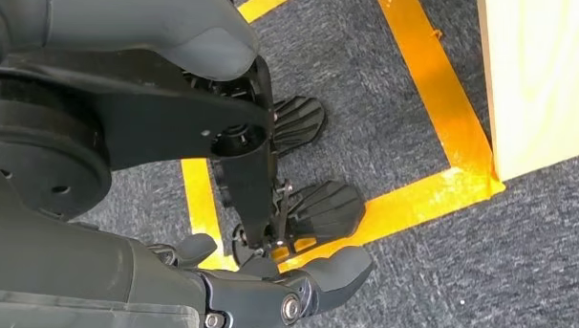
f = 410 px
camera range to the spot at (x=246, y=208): 489mm
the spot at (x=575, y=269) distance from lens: 545mm
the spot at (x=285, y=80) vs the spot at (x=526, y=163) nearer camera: the spot at (x=526, y=163)
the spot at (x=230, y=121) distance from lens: 312mm
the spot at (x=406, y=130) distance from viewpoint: 691mm
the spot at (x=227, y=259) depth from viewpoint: 782mm
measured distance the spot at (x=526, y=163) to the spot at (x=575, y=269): 144mm
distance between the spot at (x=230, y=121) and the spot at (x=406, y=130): 447mm
